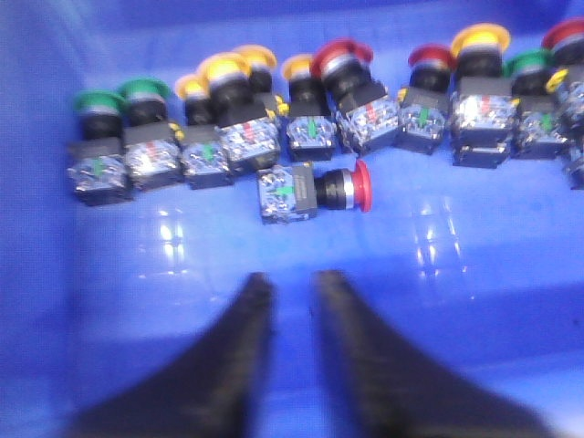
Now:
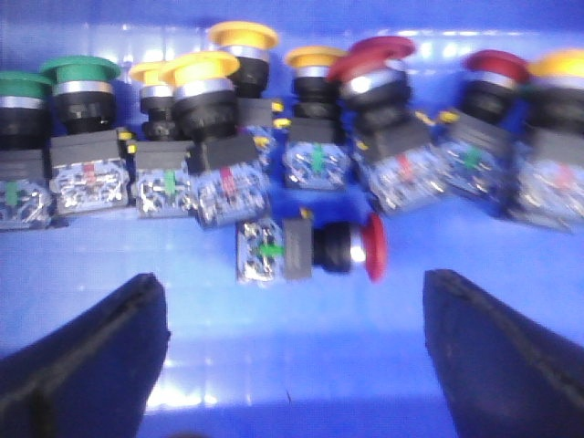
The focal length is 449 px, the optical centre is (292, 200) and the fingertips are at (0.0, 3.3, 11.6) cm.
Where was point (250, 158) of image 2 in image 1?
[262, 116]
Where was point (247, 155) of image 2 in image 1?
[260, 114]
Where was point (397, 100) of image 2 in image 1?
[360, 71]
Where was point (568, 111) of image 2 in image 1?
[481, 63]
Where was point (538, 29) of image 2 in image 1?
[460, 29]
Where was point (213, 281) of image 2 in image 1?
[243, 230]
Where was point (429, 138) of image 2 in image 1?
[386, 95]
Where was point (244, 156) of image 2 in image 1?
[258, 115]
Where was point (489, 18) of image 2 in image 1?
[424, 33]
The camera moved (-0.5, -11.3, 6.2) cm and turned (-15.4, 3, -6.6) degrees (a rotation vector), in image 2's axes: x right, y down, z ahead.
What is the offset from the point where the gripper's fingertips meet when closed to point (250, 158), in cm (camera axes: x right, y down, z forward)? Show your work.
Same point in image 1: (262, 116)
Lens distortion: small
With the camera's turn undone = (262, 116) rotated by (15.4, -3, 6.6) degrees = (253, -24)
Disparity in y = -24 − 158 = -182 px
Pixels from centre = -24 − 200 = -224 px
Depth = (focal length × move down − pixels from centre × move ahead) ÷ disparity = (449 × (-11.3) − (-224) × 6.2) ÷ (-182) = (-5073.7 − (-1388.8)) ÷ (-182) = -3684.9 ÷ (-182) = 20.2 cm
Right of the camera = (x − centre x) × depth ÷ focal length = (250 − 292) × 20.2 ÷ 449 = -1.9 cm
Down from the camera = (y − centre y) × depth ÷ focal length = (158 − 200) × 20.2 ÷ 449 = -1.9 cm
Offset = (right, down, depth) − fingertips = (-1.9, -1.9, 20.2) − (0.0, 3.3, 11.6) = (-1.9, -5.2, 8.6) cm
Between the fingers? no
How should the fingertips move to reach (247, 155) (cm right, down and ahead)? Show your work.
Same point in image 1: (260, 114)
Lens distortion: small
With the camera's turn undone = (260, 114) rotated by (15.4, -3, 6.6) degrees = (251, -27)
Disparity in y = -27 − 155 = -182 px
Pixels from centre = -27 − 200 = -227 px
Depth = (focal length × move down − pixels from centre × move ahead) ÷ disparity = (449 × (-11.3) − (-227) × 6.2) ÷ (-182) = (-5073.7 − (-1407.4)) ÷ (-182) = -3666.3 ÷ (-182) = 20.1 cm
Right of the camera = (x − centre x) × depth ÷ focal length = (247 − 292) × 20.1 ÷ 449 = -2.0 cm
Down from the camera = (y − centre y) × depth ÷ focal length = (155 − 200) × 20.1 ÷ 449 = -2.0 cm
Offset = (right, down, depth) − fingertips = (-2.0, -2.0, 20.1) − (0.0, 3.3, 11.6) = (-2.0, -5.3, 8.5) cm
Between the fingers? no
